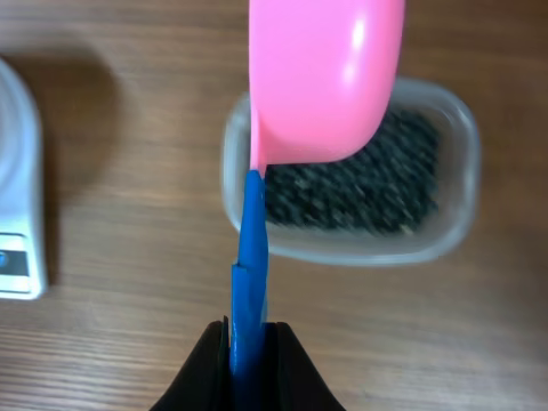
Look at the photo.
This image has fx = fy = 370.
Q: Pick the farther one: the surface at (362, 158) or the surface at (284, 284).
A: the surface at (284, 284)
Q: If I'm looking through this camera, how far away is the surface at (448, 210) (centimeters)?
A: approx. 25.5cm
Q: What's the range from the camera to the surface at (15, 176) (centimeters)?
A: approx. 29.5cm
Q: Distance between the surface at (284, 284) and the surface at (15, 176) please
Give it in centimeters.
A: approx. 24.6cm
